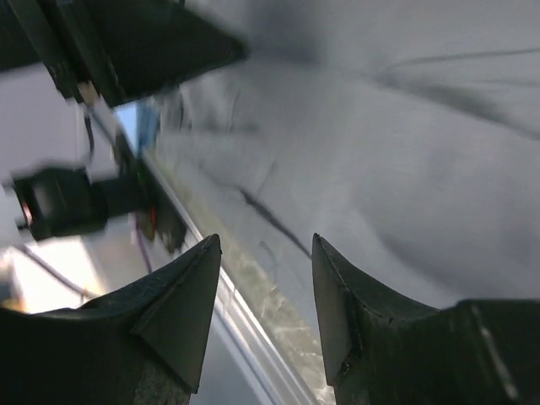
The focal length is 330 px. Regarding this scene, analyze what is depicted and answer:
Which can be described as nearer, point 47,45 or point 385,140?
point 47,45

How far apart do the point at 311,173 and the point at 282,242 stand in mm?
74

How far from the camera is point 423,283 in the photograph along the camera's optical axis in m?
0.20

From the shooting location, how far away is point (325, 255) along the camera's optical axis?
112 mm

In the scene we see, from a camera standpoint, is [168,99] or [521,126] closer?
[521,126]

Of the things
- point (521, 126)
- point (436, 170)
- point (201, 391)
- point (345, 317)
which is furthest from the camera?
point (201, 391)

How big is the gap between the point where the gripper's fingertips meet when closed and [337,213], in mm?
96

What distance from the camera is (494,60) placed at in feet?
0.47

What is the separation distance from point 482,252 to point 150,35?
0.20m

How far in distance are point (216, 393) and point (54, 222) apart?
0.32 m

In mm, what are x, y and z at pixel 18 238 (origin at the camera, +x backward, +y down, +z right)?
(-351, 40, -276)

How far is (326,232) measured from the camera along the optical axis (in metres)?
0.24

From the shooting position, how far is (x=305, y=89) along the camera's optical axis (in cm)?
22.5

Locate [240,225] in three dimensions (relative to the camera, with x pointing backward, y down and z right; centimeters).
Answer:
(-32.7, 2.4, -3.6)

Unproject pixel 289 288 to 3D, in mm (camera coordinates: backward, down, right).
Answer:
(-295, 78, 11)

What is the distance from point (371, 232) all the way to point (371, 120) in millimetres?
70

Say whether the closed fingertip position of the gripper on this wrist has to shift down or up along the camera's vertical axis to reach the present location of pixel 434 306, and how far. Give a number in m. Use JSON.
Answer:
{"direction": "down", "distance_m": 0.044}

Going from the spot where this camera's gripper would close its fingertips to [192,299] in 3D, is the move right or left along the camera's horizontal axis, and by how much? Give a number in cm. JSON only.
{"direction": "left", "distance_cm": 2.0}

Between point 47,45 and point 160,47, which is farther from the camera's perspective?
point 160,47

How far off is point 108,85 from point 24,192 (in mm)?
271

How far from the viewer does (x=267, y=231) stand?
0.976 feet

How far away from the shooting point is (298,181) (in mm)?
254

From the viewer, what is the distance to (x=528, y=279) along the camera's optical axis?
0.506ft

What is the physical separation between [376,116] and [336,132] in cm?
3.3

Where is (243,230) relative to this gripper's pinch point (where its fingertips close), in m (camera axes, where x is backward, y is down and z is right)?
(-0.176, 0.011, -0.027)

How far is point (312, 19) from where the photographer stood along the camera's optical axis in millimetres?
208

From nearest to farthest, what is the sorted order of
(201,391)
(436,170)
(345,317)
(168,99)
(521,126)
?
(345,317) < (521,126) < (436,170) < (168,99) < (201,391)
